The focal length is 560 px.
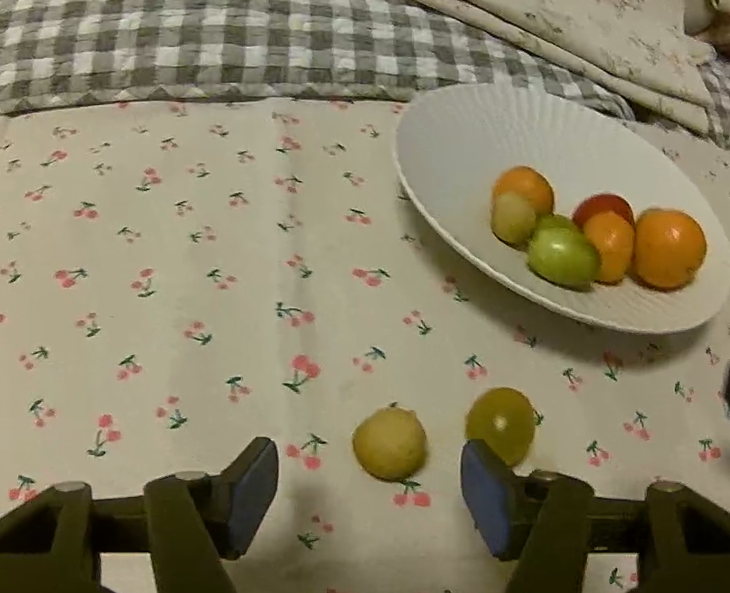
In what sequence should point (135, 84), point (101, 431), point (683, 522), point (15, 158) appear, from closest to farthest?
1. point (683, 522)
2. point (101, 431)
3. point (15, 158)
4. point (135, 84)

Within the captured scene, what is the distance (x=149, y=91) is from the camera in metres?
0.344

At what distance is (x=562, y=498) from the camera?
0.297ft

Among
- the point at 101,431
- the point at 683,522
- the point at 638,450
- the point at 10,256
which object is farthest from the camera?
the point at 10,256

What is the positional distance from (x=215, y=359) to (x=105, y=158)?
166mm

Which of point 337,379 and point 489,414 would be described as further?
point 337,379

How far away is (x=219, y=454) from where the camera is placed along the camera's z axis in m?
0.201

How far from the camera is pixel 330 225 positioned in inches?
11.69

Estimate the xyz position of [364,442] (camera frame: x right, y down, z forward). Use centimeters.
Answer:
(0.0, 5.4, 20.0)

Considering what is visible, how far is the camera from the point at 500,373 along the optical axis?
24.8 cm

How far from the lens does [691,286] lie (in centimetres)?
27.0

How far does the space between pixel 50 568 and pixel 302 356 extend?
178 mm

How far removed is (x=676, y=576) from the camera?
60 mm

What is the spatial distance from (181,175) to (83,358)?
0.132m

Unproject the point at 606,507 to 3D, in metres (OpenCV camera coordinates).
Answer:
(0.046, 0.040, 0.093)

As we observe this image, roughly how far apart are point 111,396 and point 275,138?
0.192 m

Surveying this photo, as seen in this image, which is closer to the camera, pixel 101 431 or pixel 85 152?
pixel 101 431

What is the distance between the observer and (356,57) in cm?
37.4

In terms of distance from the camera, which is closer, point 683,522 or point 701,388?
point 683,522

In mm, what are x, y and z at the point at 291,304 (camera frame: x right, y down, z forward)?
(-34, 4, 254)

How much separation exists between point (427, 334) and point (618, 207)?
0.142 metres

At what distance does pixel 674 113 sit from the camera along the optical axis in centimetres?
42.2

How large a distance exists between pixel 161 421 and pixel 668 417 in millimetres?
236
